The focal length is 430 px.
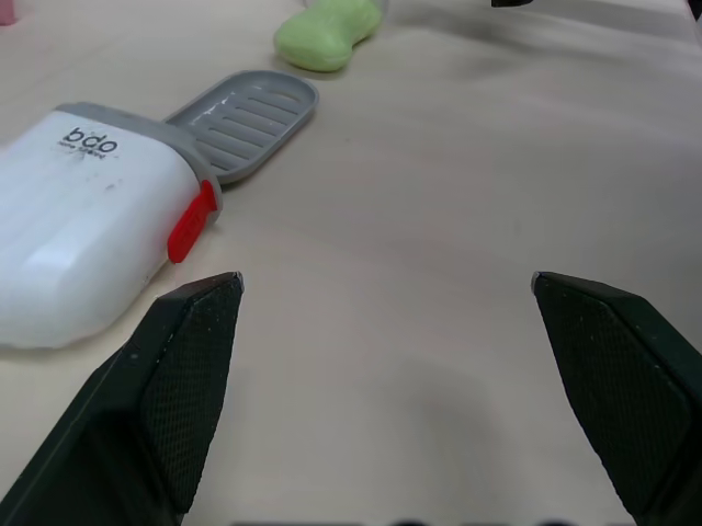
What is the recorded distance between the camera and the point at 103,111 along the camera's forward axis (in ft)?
0.531

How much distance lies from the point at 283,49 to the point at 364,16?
0.217 feet

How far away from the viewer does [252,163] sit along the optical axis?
0.193 metres

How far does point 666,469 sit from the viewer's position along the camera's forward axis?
0.060 meters

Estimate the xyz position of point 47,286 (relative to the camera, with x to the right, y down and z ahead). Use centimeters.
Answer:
(-8.6, 0.7, 12.0)

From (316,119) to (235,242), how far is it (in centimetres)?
9.4

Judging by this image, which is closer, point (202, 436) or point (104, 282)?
point (202, 436)

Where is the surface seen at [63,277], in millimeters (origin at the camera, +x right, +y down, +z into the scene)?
(-83, 4, 122)

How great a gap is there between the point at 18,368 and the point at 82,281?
40 mm

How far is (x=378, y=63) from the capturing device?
0.286 meters

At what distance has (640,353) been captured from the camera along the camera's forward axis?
0.064 meters

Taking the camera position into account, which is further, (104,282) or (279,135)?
(279,135)

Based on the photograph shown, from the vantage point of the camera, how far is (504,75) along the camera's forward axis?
0.280 m

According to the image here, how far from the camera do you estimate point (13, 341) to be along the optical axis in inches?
5.02

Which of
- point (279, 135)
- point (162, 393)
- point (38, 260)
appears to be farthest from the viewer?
point (279, 135)

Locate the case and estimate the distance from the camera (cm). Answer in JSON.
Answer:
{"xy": [88, 220], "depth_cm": 13.1}

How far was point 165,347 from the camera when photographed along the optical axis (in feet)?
0.207

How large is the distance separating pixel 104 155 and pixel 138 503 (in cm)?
12.5
